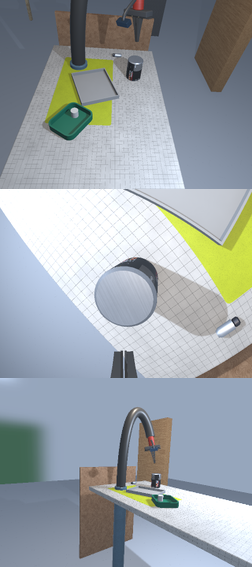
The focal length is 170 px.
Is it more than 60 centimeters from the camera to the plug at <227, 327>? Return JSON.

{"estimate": false}

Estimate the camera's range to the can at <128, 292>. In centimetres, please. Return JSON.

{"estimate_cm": 18.7}

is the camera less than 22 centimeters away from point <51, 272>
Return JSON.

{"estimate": false}

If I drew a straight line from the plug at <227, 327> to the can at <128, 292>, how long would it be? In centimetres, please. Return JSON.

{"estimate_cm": 20.9}

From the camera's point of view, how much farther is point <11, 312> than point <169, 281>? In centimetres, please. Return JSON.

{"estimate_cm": 102.3}

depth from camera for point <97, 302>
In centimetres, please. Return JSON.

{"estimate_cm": 19.7}

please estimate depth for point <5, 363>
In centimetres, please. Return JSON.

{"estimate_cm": 159.3}

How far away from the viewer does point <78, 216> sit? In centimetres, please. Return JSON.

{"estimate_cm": 28.6}

